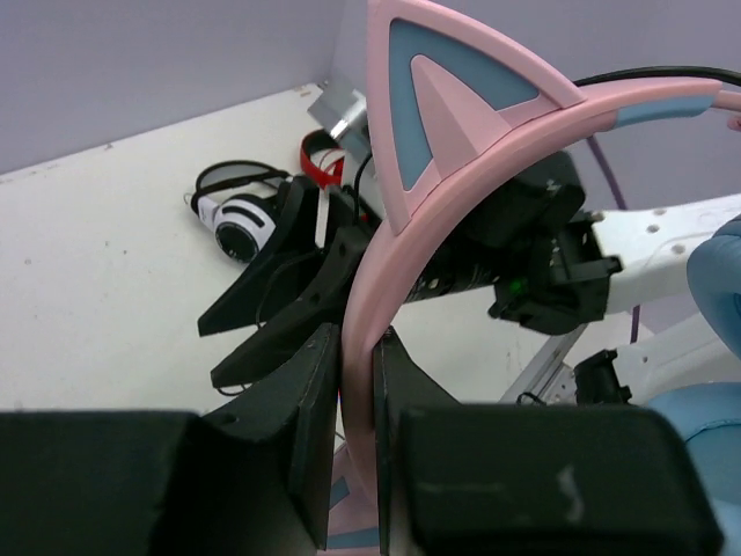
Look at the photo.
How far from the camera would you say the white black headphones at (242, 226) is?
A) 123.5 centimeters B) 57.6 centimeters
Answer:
B
